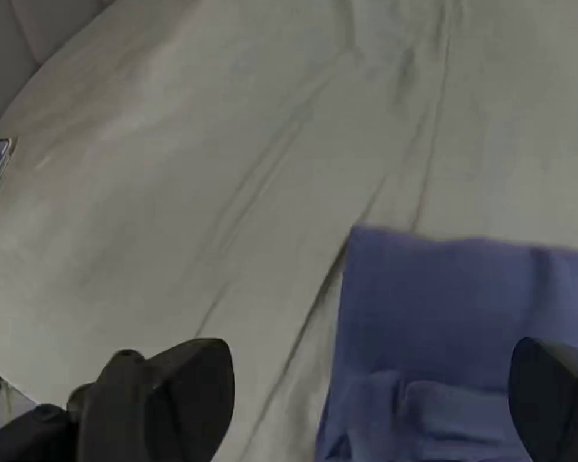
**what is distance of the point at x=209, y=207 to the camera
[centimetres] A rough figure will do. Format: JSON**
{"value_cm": 26}

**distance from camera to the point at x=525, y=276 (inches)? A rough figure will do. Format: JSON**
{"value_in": 8}

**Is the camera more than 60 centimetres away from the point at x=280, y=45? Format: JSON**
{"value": false}

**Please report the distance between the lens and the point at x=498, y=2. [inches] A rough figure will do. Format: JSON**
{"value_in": 16}

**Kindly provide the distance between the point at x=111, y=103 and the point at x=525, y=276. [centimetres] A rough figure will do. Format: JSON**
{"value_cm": 43}

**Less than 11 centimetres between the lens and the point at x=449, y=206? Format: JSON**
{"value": false}

